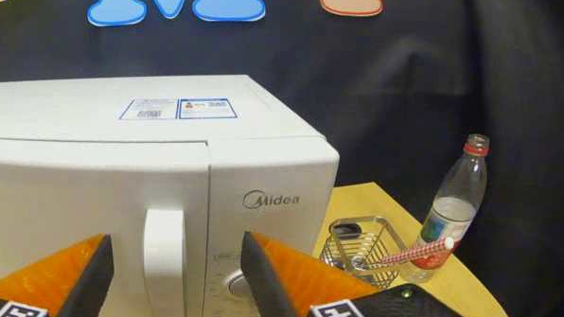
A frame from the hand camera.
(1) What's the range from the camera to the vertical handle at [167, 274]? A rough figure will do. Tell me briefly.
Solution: It's 13 cm away.
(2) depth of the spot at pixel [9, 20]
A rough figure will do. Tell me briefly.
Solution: The depth is 37 cm.
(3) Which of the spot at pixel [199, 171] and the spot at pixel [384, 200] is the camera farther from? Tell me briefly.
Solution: Looks like the spot at pixel [384, 200].
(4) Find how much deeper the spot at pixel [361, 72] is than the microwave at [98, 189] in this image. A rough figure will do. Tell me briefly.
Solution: Around 49 cm, I think.
